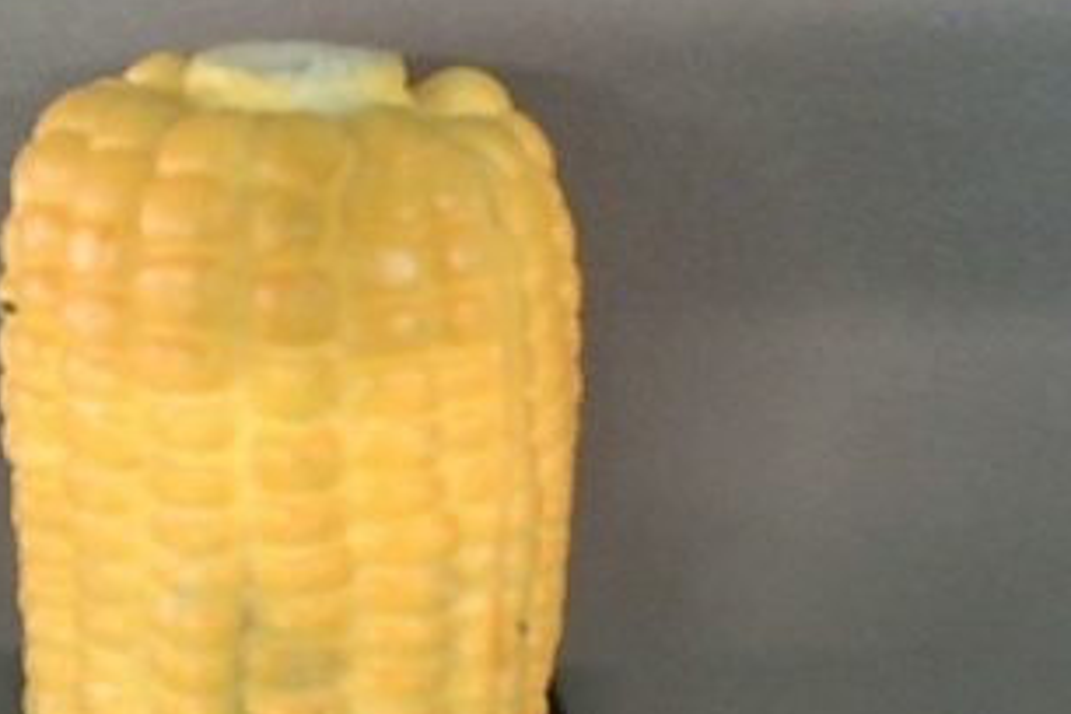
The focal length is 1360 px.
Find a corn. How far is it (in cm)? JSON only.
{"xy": [288, 285], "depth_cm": 10.5}
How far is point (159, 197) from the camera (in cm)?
10.6
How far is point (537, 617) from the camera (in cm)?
12.0
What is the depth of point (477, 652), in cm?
11.4
